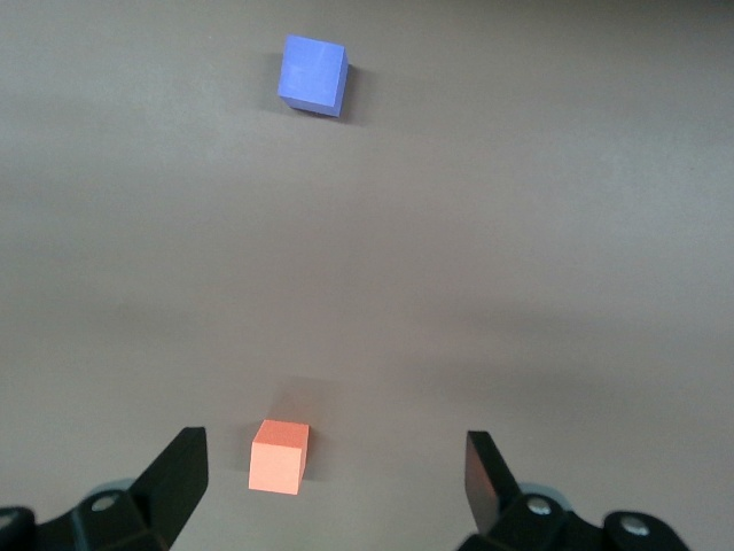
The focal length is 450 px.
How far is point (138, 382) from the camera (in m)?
0.576
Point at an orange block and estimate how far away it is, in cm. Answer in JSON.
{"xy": [281, 442], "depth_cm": 53.6}
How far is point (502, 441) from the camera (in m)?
0.582
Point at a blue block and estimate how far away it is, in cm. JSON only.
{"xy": [314, 63], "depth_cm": 44.7}
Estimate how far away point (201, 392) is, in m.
0.577
